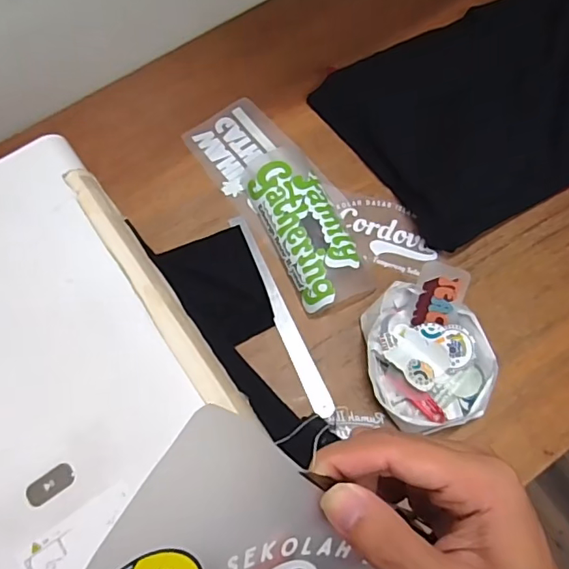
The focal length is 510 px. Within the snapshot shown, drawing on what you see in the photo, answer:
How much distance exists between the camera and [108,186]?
2.667ft

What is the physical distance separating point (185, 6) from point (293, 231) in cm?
45.7

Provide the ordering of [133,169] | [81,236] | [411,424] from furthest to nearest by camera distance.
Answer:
[133,169] > [411,424] > [81,236]

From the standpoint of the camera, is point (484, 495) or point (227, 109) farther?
point (227, 109)

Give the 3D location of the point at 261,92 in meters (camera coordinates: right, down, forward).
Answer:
(-0.040, -0.329, 0.873)

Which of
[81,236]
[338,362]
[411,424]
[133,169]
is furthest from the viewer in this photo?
[133,169]

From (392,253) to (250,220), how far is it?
22.4 cm

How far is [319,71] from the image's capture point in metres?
0.885

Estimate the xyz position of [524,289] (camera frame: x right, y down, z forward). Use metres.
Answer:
(0.353, 0.008, 0.756)

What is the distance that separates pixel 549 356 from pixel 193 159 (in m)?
0.620

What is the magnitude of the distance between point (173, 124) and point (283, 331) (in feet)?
1.332

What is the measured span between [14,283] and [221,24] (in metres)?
0.629

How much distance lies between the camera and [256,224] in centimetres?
79.4

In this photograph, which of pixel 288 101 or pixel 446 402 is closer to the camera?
pixel 446 402

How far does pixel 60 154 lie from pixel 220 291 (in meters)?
0.283

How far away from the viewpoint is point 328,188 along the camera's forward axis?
2.628ft

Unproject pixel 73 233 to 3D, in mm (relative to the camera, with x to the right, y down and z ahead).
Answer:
(-250, -60, 599)

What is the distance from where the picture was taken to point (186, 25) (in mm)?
895

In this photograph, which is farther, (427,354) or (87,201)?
(427,354)

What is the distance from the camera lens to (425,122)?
0.814 meters

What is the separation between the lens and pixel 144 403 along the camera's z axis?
542 millimetres

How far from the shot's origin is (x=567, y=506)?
138.3 cm

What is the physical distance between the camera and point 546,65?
2.724 ft
